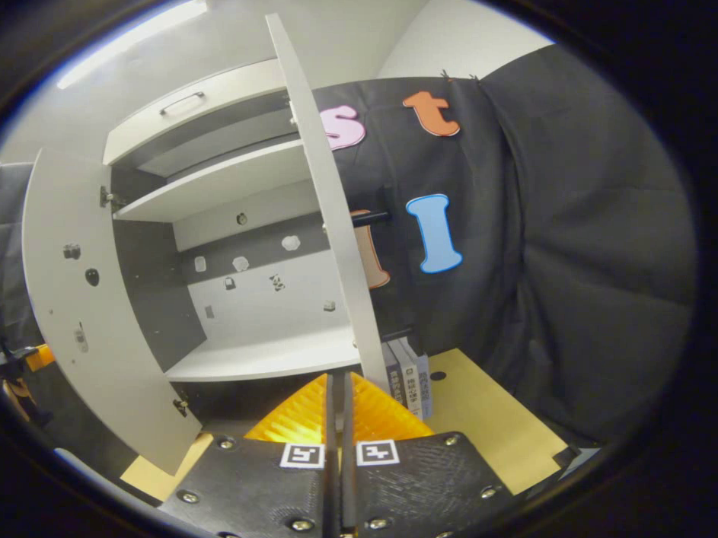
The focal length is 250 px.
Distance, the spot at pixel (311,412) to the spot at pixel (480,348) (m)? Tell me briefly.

Somewhere around 0.798 m.

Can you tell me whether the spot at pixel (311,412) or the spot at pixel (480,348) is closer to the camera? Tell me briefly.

The spot at pixel (311,412), I think.

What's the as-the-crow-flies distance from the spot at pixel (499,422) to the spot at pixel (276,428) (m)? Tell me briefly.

That's roughly 0.591 m.

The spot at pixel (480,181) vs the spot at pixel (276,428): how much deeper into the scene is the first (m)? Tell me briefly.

0.554 m more distance.

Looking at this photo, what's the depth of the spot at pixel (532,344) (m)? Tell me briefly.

Its depth is about 0.641 m.

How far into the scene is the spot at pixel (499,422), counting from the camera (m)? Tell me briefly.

About 0.399 m from the camera.

